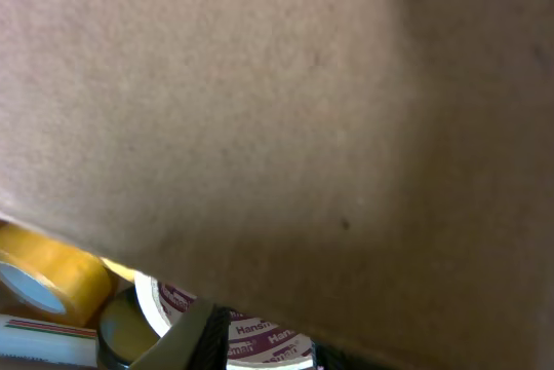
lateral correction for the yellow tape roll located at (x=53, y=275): Left
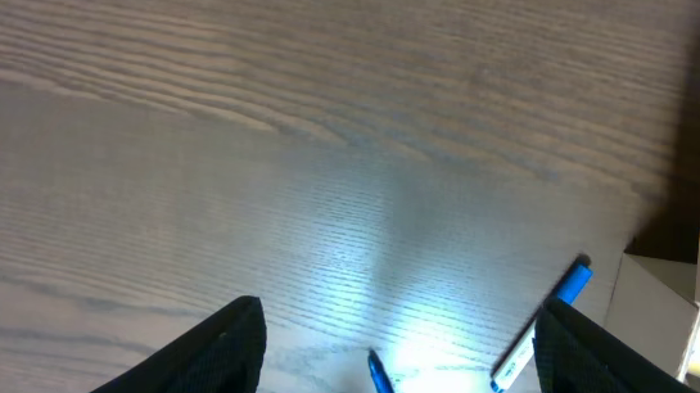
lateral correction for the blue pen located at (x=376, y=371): Left
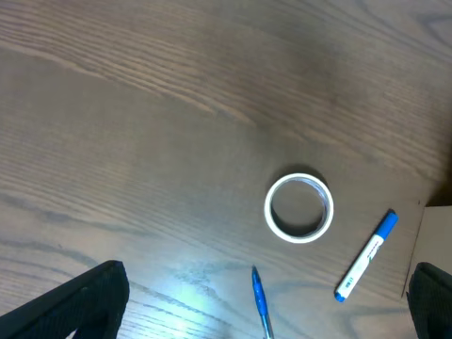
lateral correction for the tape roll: Right
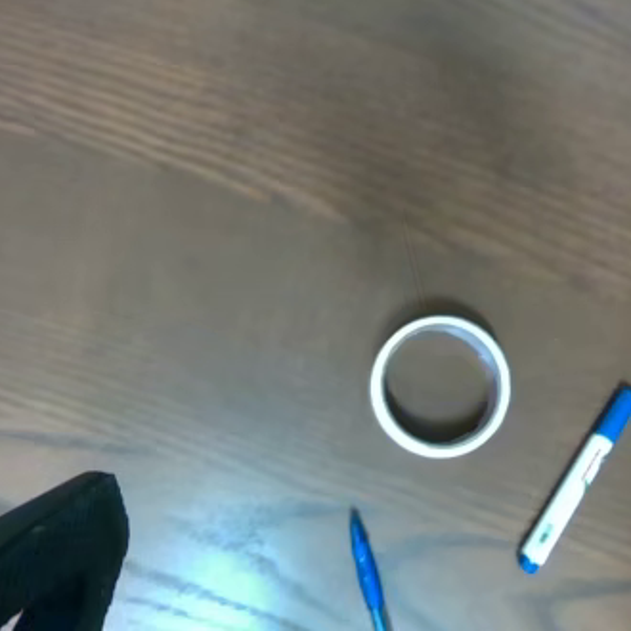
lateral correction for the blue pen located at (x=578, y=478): Right
